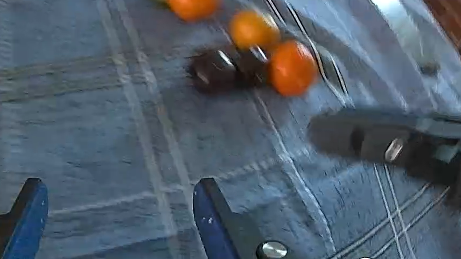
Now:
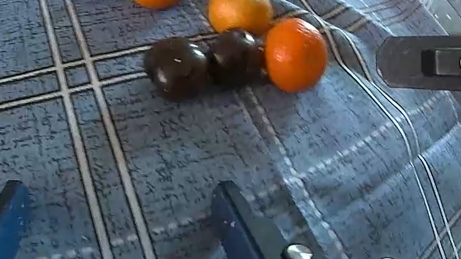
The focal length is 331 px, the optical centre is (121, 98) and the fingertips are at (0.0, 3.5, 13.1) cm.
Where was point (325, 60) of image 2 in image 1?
[313, 76]
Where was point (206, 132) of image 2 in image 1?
[229, 118]
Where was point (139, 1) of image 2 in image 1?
[180, 15]
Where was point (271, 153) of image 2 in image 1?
[271, 137]
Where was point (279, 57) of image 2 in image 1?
[281, 71]
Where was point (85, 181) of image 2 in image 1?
[145, 146]
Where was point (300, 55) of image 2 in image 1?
[296, 71]
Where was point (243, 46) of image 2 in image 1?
[258, 60]
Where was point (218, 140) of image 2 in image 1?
[237, 125]
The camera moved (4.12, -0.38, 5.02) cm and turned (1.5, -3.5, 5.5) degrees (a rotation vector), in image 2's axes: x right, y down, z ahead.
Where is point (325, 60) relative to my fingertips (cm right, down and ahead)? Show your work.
In image 1: (313, 76)
Lens distortion: too large to triangulate
Estimated depth ≈ 13.5 cm
Right of the camera ≈ 9.6 cm
Down from the camera ≈ -1.8 cm
Offset = (right, down, depth) - fingertips = (9.6, -1.8, 13.5) - (0.0, 3.5, 13.1) = (9.6, -5.3, 0.4) cm
Between the fingers? no
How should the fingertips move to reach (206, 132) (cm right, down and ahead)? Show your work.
In image 1: (229, 118)
Lens distortion: small
With the camera's turn undone = (229, 118) rotated by (-1.5, 3.5, -5.5) degrees = (254, 116)
Disparity in x = 254 - 206 = 48 px
Pixels from centre = 254 - 121 = 133 px
Depth = (focal length * move right - pixels from centre * move ahead) / disparity = (331 * 4.12 - 133 * 5.02) / 48 = (1363.72 - 667.66) / 48 = 696.06 / 48 = 14.5 cm
Right of the camera = (x - centre x) * depth / focal length = (206 - 121) * 14.5 / 331 = 3.7 cm
Down from the camera = (y - centre y) * depth / focal length = (132 - 98) * 14.5 / 331 = 1.5 cm
Offset = (right, down, depth) - fingertips = (3.7, 1.5, 14.5) - (0.0, 3.5, 13.1) = (3.7, -2.0, 1.4) cm
Between the fingers? no
